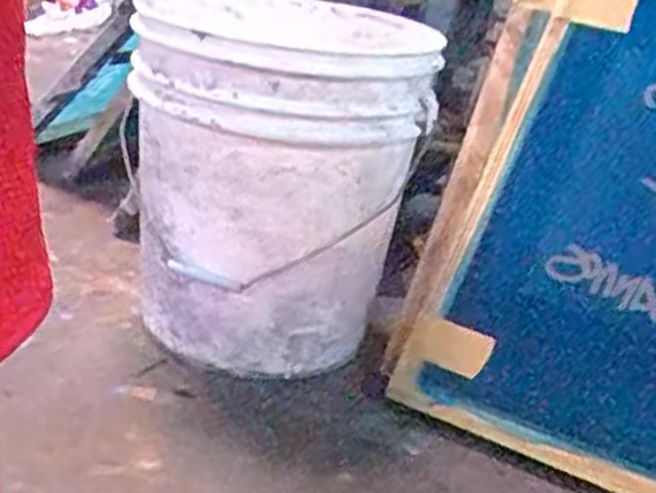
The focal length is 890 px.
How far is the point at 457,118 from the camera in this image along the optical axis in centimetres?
129.6

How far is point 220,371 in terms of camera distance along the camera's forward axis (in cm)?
92.1

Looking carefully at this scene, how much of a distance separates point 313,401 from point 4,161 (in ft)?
2.053

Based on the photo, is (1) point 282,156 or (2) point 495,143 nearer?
(1) point 282,156

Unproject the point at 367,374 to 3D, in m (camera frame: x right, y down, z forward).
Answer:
(0.042, 0.135, 0.930)

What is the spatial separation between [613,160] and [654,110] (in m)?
0.089

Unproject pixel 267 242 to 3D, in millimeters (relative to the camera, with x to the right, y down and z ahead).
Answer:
(-57, -4, 838)

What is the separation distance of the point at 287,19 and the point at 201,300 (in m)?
0.343

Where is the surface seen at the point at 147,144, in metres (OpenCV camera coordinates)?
(-0.176, -0.100, 0.863)

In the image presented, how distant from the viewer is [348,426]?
35.20 inches

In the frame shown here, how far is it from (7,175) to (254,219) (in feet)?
1.663

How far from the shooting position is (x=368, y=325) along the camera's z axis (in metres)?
0.949

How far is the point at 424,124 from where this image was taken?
84.2cm

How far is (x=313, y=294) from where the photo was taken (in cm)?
87.2

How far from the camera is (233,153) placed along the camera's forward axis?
0.795 metres

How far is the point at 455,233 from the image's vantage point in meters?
0.933

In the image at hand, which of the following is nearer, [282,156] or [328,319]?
[282,156]

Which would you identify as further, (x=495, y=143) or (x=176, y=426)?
(x=495, y=143)

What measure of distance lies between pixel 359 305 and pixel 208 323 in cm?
15.7

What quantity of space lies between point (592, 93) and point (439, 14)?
256mm

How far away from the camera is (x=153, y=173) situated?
86.8 cm
